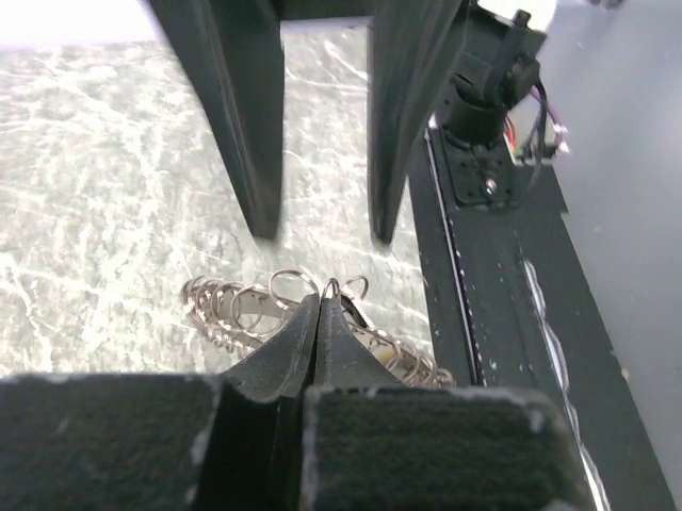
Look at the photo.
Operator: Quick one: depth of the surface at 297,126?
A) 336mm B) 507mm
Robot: B
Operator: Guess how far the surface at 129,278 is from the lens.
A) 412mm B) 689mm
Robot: A
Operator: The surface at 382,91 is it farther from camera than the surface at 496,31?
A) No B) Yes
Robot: A
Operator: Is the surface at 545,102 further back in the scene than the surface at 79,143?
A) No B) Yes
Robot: A
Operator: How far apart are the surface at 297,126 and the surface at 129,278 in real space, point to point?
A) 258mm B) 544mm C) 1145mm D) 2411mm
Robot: A
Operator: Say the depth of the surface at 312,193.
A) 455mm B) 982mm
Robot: A
